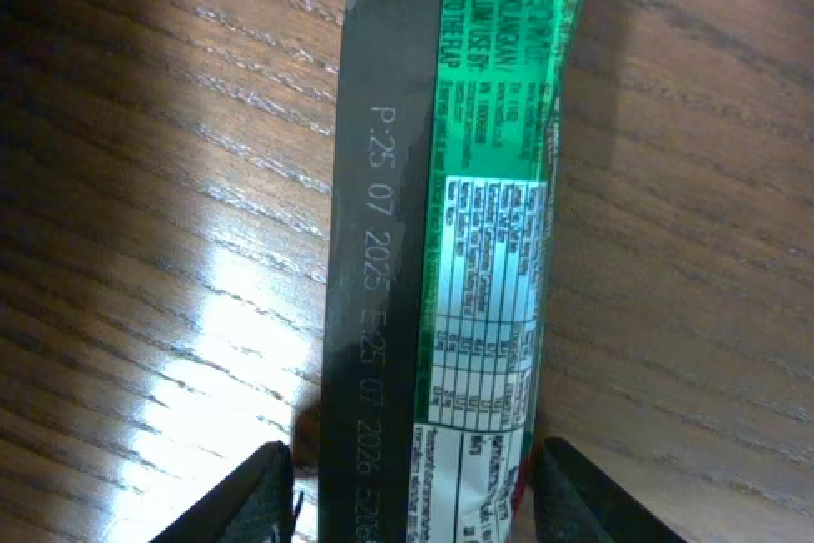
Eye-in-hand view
> How far does the packet at <455, 50> sit from the gripper fingertips? No need to be exact. Write numbers in words.
Seven centimetres
